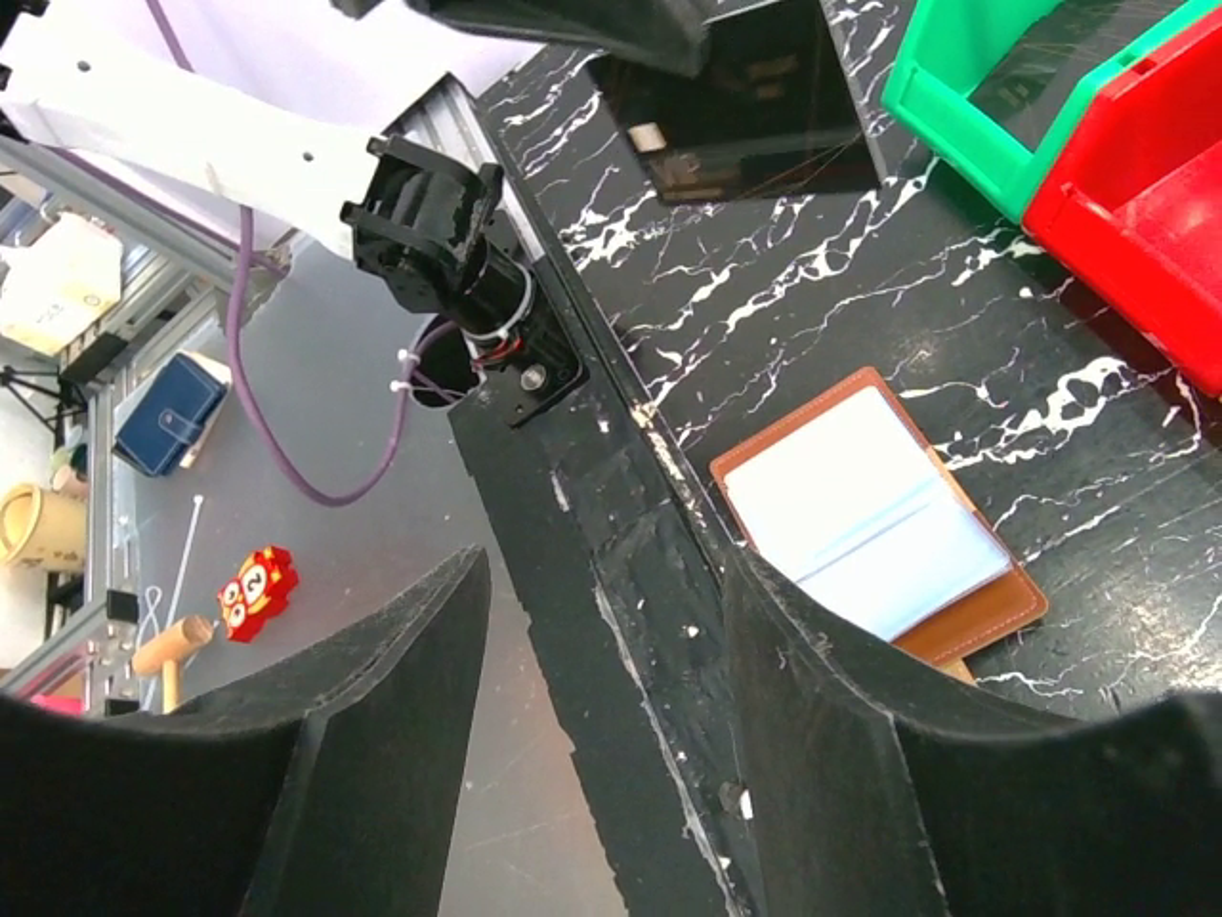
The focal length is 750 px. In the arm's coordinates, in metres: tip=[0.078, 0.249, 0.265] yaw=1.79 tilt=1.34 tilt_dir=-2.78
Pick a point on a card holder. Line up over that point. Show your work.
Card holder: at (1007, 602)
Where the gripper would land: (879, 707)
Offset right in the picture: about 0.063 m
Offset up in the picture: about 0.034 m
Picture right, in the arm's axes = (cos(yaw), sin(yaw)) = (cos(1.79), sin(1.79)) = (-0.217, 0.976)
Picture up, in the arm's axes = (-sin(yaw), cos(yaw)) = (-0.976, -0.217)
Move = offset right * picture right + offset up * picture up = 0.063 * (-0.217, 0.976) + 0.034 * (-0.976, -0.217) = (-0.047, 0.054) m
Target = tip + move = (0.078, 0.249) + (-0.047, 0.054) = (0.031, 0.303) m
Length of the move = sqrt((-0.047)^2 + 0.054^2) = 0.072 m
Lined up to begin with (within 0.02 m)? 0.072 >= 0.02, so no
